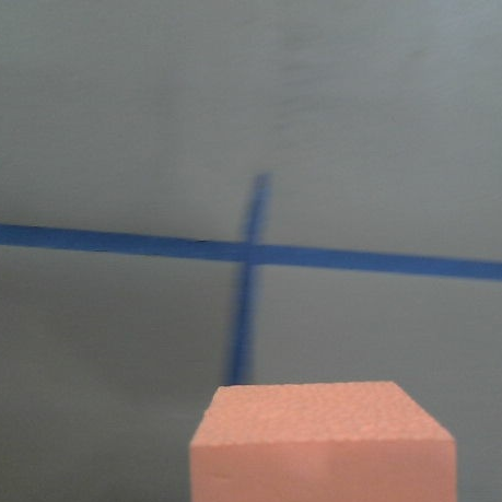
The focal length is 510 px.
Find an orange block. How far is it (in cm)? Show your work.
Location: (334, 453)
Edge pixels: (190, 453), (454, 453)
Size in pixels = 454 - 190 = 264 px
Physical size ≈ 4.8 cm
Depth = focal length · physical size / size in pixels = 510 · 4.8 / 264 = 9.3 cm
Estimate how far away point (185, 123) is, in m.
0.240
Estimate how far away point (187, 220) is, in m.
0.238
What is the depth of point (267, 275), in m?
0.240
